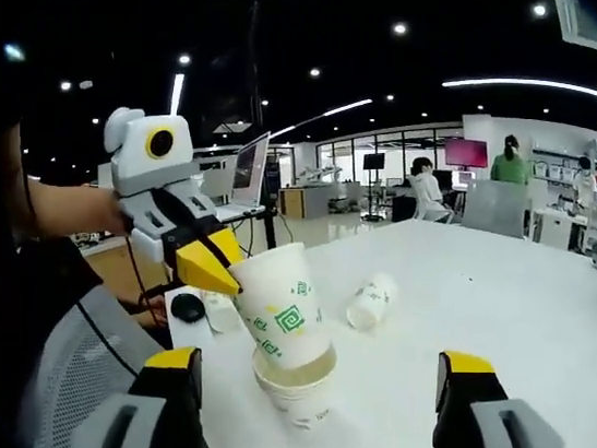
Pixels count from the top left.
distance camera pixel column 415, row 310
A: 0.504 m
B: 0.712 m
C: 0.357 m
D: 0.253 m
C
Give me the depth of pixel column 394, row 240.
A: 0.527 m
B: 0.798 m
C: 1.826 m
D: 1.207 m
B
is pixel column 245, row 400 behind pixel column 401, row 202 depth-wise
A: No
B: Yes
A
